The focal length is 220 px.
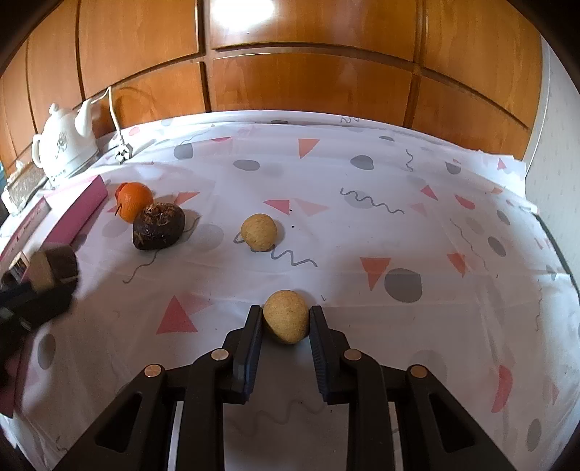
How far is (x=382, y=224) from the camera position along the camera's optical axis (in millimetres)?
185

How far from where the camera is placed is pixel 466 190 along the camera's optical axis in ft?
0.771

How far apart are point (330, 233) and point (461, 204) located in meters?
0.202

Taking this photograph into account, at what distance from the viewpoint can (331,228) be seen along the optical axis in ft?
0.592

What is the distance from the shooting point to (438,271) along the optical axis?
0.484 feet

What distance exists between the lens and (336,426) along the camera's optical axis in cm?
8.3

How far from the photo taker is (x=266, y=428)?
0.083 m

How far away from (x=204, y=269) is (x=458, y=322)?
186 millimetres

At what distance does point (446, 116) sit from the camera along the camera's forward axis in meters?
0.295

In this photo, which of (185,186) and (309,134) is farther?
(309,134)

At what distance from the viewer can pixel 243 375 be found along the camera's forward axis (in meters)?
0.071

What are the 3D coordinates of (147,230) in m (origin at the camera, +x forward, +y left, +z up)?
(0.149, 0.106, 0.017)

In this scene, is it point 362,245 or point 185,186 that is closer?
point 362,245

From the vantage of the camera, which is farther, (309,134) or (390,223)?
(309,134)

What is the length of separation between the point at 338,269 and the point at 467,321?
10.9 centimetres

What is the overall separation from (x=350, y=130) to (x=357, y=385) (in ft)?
1.248

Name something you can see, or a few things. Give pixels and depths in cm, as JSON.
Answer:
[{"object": "small tan fruit", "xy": [286, 320], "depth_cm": 10.8}, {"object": "dark rough fruit", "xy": [158, 226], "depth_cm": 15.1}, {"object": "worktop", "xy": [362, 236], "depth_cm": 17.4}]

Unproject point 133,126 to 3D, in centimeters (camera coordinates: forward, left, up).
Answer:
(34.3, 32.6, 27.4)
